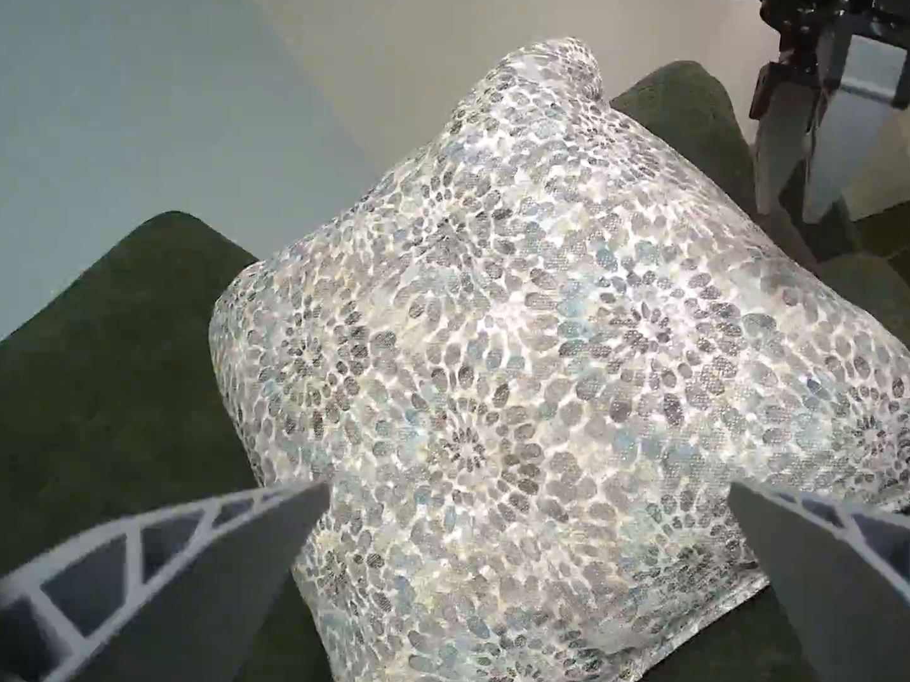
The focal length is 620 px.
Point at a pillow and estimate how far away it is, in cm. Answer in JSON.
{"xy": [505, 395], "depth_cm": 34.3}
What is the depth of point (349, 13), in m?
1.496
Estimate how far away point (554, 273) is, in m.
0.356
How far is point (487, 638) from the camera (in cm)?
32.7
